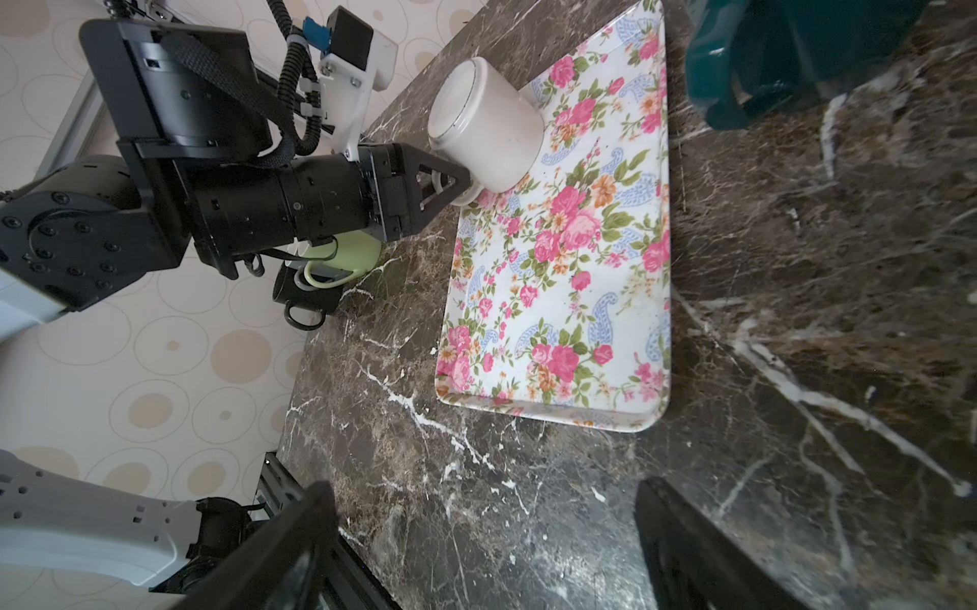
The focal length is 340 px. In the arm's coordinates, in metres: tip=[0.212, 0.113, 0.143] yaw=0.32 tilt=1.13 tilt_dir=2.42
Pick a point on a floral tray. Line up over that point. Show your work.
Floral tray: pixel (557, 318)
Where the gripper would land: (672, 481)
Error right in the picture ≈ -0.059 m
Error up in the picture ≈ 0.102 m
Picture right, in the arm's axes = (cos(yaw), sin(yaw)) = (cos(0.32), sin(0.32)) = (0.949, 0.315)
Picture up, in the arm's axes = (-sin(yaw), cos(yaw)) = (-0.315, 0.949)
Move = error right × picture right + error up × picture up = -0.059 × (0.949, 0.315) + 0.102 × (-0.315, 0.949) = (-0.088, 0.078) m
Target = tip + move = (0.212, 0.113) + (-0.088, 0.078) = (0.124, 0.191) m
Distance to move = √((-0.088)² + 0.078²) = 0.118 m
Lined up to begin with (within 0.02 m)? 0.118 ≥ 0.02, so no
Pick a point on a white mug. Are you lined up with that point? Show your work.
White mug: pixel (486, 128)
Where the gripper would land: (672, 481)
Error right in the picture ≈ -0.071 m
Error up in the picture ≈ 0.250 m
Picture right, in the arm's axes = (cos(yaw), sin(yaw)) = (cos(0.32), sin(0.32)) = (0.949, 0.315)
Picture up, in the arm's axes = (-sin(yaw), cos(yaw)) = (-0.315, 0.949)
Move = error right × picture right + error up × picture up = -0.071 × (0.949, 0.315) + 0.250 × (-0.315, 0.949) = (-0.146, 0.215) m
Target = tip + move = (0.212, 0.113) + (-0.146, 0.215) = (0.066, 0.328) m
Distance to move = √((-0.146)² + 0.215²) = 0.260 m
Lined up (within 0.02 m)? 0.260 ≥ 0.02, so no
